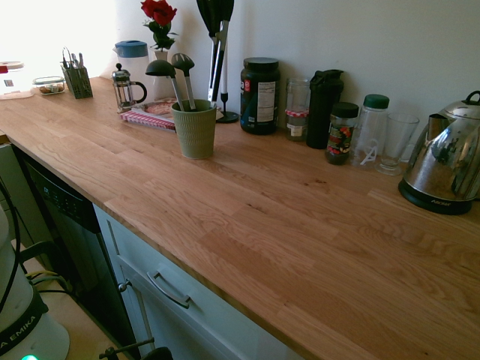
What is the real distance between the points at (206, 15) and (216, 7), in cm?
3.0
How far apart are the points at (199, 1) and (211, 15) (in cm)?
3.8
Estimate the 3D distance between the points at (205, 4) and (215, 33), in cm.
6.8
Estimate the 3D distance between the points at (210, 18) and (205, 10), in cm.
1.9
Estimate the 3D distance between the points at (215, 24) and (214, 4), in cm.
4.5
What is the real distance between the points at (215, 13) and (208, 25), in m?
0.037
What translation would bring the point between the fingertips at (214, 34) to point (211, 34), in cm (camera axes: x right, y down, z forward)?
-0.7, 0.2, -0.9
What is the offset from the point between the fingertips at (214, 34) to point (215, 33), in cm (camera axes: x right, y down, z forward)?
0.3, 0.2, -1.1
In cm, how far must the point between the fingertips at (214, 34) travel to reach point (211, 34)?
1.2
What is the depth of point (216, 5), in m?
0.700
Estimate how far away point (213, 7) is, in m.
0.694
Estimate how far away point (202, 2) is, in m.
0.697
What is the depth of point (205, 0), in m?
0.689
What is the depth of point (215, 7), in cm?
70.1
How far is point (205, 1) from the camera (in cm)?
68.9
